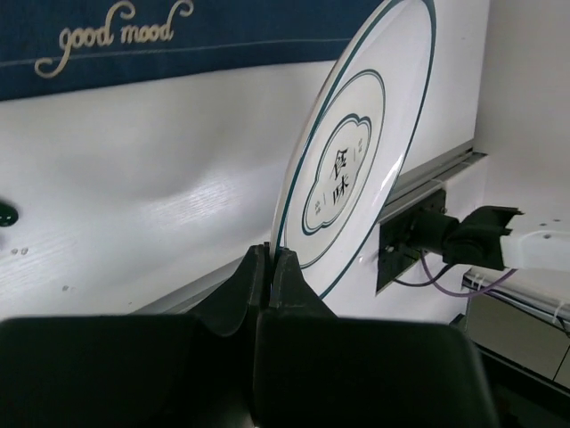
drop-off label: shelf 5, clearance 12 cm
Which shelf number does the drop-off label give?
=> Shelf 5
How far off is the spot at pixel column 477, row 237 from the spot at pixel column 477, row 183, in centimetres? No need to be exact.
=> About 30cm.
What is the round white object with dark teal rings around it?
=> A plate
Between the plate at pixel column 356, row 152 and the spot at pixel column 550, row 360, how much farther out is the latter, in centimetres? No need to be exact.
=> About 244cm.
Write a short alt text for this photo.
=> A black gripper holds a patterned white plate by its edge over a white table.
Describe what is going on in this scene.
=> A black gripper is holding a white plate with a teal rim and dark characters in its centre, tilted up above a white surface. A dark blue cloth with cursive lettering lies along the top of the view. On the right, a robot arm's mount and some cables can be seen.
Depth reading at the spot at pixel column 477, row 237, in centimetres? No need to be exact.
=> About 47cm.
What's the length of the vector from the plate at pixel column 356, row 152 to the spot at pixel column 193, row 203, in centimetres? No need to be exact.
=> About 16cm.
